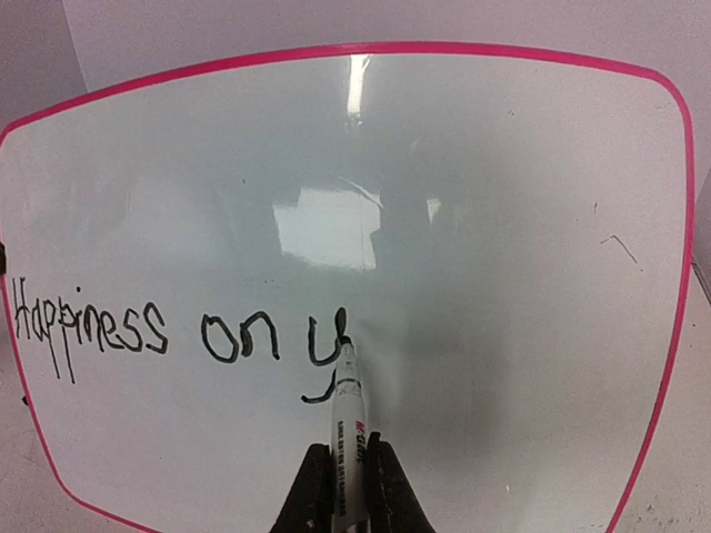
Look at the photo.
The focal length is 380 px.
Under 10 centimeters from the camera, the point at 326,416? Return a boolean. False
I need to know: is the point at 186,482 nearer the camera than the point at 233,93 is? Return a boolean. False
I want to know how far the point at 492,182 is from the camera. 15.3 centimeters.
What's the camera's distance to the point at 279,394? 18.1 centimeters.
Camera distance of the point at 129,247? 18.3 centimeters.
